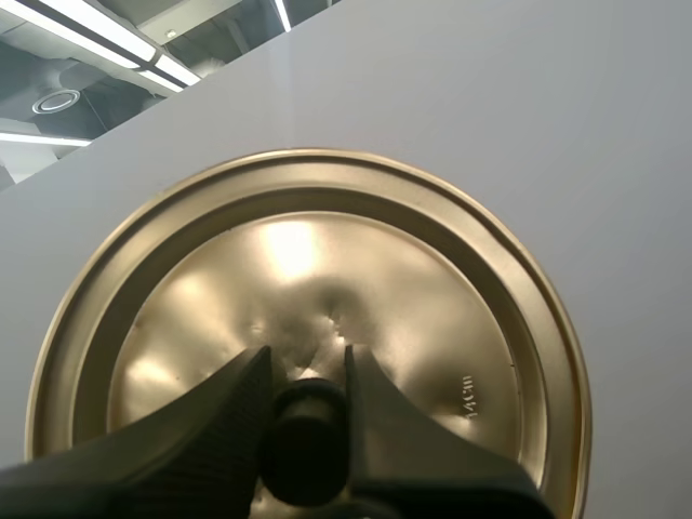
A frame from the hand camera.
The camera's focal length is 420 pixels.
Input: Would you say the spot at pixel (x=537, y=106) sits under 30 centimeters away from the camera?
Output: yes
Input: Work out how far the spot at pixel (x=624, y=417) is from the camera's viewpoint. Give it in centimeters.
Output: 23.4 centimeters
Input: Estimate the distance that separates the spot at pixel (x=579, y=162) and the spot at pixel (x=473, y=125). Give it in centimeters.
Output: 6.7 centimeters
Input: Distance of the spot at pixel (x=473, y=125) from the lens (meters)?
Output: 0.257 meters
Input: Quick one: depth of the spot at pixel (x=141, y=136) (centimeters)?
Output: 25.5 centimeters
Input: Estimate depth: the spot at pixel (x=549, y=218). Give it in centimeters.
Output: 24.8 centimeters
